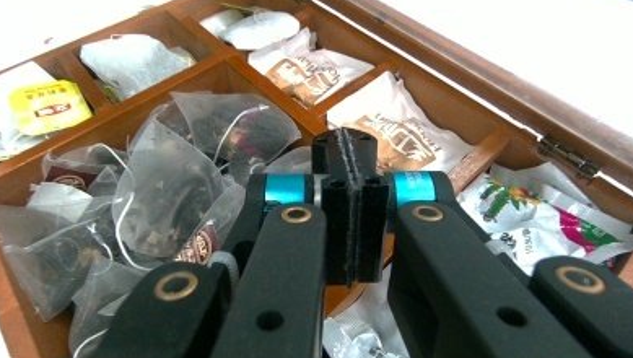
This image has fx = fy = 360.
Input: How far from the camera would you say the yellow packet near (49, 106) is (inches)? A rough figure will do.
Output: roughly 6 inches
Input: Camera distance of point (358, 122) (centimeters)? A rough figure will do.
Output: roughly 16 centimeters
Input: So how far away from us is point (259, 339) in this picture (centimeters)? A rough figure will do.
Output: roughly 5 centimeters
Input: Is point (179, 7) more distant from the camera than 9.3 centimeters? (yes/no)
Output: yes
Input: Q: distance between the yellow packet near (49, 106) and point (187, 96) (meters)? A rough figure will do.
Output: roughly 0.06 meters
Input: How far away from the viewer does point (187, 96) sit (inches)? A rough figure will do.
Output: roughly 6 inches
